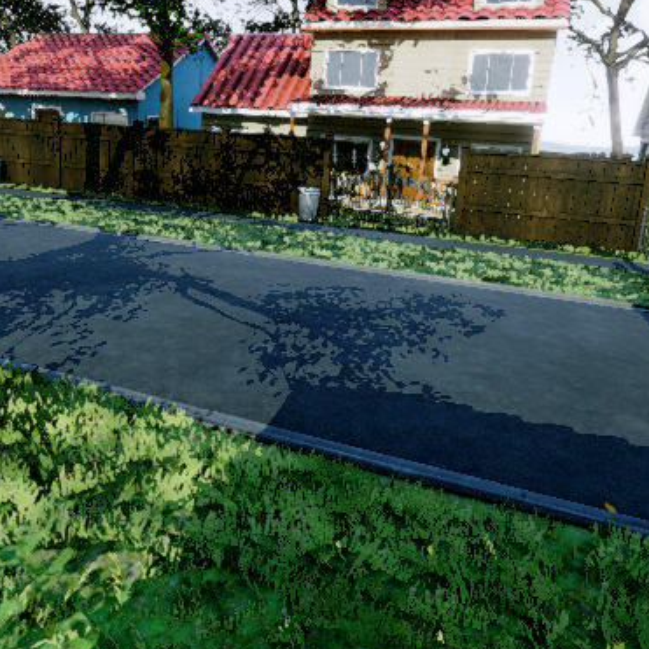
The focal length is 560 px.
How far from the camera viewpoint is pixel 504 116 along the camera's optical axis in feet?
52.2

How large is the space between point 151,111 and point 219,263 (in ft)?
51.6

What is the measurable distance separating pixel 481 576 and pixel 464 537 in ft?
1.20

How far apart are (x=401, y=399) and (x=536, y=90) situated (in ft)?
49.7

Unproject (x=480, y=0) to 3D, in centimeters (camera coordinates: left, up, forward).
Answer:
(-498, 1039, 1687)

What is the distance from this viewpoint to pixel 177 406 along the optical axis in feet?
18.1

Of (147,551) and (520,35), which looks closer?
(147,551)

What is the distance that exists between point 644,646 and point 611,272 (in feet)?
35.3

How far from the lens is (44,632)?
2.99 meters

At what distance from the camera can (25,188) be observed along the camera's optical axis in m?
19.1

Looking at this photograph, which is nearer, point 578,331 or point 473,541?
point 473,541

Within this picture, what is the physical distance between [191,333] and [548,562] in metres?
4.90

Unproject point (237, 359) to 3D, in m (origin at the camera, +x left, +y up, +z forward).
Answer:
(1.04, -0.37, 6.65)

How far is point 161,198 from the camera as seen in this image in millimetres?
18192

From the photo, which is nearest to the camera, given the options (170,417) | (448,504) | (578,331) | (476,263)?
(448,504)

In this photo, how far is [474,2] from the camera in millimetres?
16948

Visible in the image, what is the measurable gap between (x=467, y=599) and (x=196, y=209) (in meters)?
15.4

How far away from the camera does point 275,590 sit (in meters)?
3.40

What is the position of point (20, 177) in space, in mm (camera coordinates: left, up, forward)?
(11341, 5521, 19855)

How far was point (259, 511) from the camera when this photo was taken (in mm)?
3951

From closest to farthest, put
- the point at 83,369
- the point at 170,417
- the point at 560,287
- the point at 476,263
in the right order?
the point at 170,417
the point at 83,369
the point at 560,287
the point at 476,263

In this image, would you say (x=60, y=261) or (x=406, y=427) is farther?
(x=60, y=261)

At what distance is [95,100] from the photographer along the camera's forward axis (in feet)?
76.0
